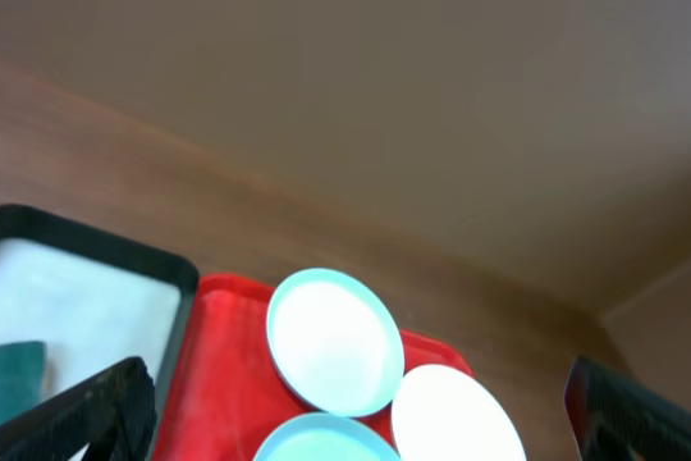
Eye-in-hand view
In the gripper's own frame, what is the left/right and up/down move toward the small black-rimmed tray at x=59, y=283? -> 28.1 cm to the left, then 14.1 cm down
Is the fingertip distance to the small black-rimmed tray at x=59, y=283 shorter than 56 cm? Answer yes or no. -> yes
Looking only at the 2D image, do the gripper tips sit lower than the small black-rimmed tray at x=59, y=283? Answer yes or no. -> yes
